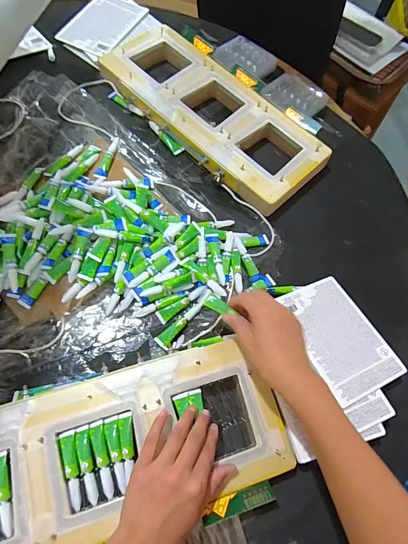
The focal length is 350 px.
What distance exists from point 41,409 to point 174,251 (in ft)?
0.857

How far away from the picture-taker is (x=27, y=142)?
60.9cm

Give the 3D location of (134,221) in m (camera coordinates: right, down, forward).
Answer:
(-0.103, -0.075, 0.525)

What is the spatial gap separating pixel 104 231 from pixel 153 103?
256mm

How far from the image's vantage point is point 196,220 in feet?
1.842

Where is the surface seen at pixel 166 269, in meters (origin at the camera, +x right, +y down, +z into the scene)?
(-0.054, -0.004, 0.500)

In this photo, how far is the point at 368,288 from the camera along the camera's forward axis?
0.523m

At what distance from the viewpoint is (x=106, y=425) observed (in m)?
0.405

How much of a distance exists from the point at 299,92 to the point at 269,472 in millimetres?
653

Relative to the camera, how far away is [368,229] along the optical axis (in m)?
0.566

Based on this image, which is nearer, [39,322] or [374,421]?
[374,421]

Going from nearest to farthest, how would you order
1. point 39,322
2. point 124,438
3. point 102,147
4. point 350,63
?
point 124,438
point 39,322
point 102,147
point 350,63

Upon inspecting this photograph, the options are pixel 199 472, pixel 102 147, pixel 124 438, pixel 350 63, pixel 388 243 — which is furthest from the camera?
pixel 350 63

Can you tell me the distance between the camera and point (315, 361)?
0.444m

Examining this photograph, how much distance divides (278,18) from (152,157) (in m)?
0.566

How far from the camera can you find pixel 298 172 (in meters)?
0.568

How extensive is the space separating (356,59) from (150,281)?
2.981ft

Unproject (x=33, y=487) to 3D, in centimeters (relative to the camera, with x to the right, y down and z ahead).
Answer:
(-18.4, 23.4, 37.1)

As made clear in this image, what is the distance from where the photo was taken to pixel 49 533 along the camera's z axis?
354mm

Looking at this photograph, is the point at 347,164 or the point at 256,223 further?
the point at 347,164

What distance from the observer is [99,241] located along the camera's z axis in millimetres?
510

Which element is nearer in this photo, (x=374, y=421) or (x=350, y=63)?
(x=374, y=421)

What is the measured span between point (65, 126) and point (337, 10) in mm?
694
